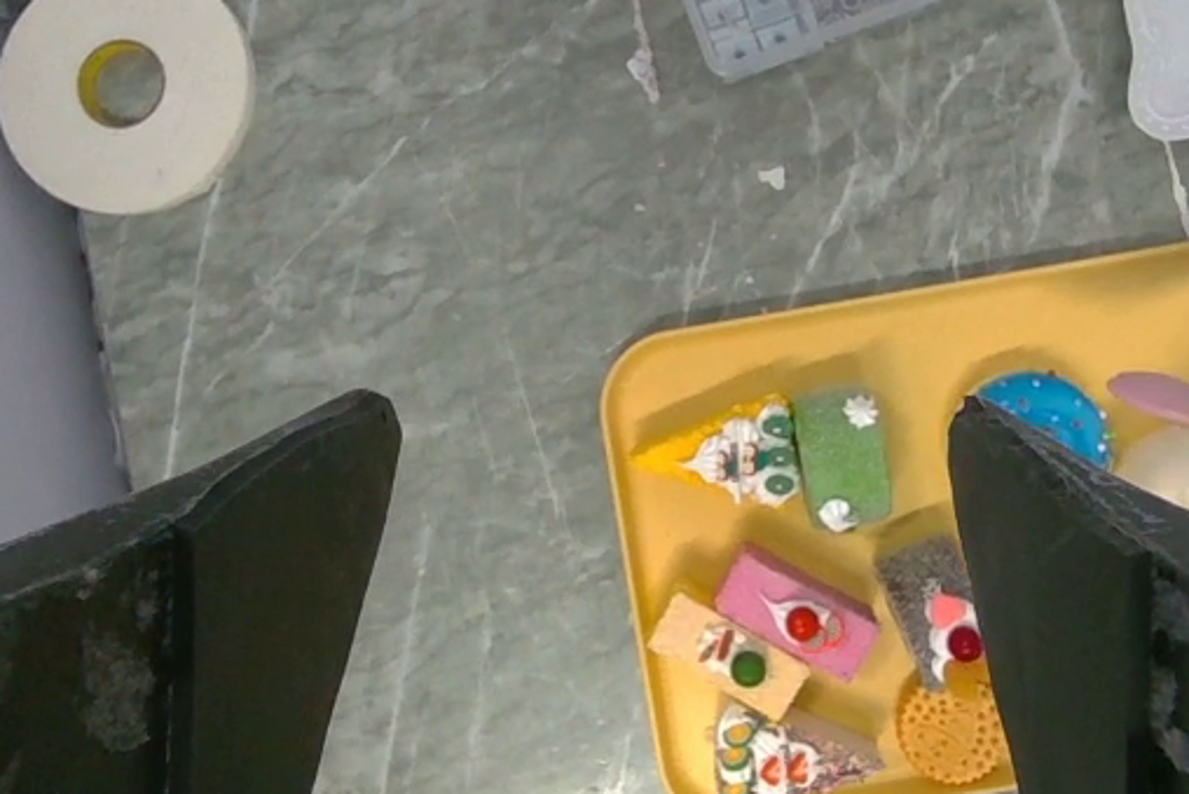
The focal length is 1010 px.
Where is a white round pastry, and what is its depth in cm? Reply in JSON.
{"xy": [1183, 467], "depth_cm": 43.0}
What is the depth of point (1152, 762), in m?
0.082
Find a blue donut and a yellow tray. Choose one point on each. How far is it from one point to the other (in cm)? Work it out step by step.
Blue donut: at (1059, 397), depth ≈ 43.2 cm
Yellow tray: at (1176, 307), depth ≈ 45.7 cm
Difference across the image ≈ 7.3 cm
Depth difference = 45.7 - 43.2 = 2.5 cm
Straight-line distance = sqrt(difference across the image^2 + depth difference^2) = sqrt(7.3^2 + 2.5^2) = 7.7 cm
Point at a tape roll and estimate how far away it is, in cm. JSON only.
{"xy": [122, 167], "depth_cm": 46.9}
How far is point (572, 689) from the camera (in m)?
0.457
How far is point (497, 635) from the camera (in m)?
0.459
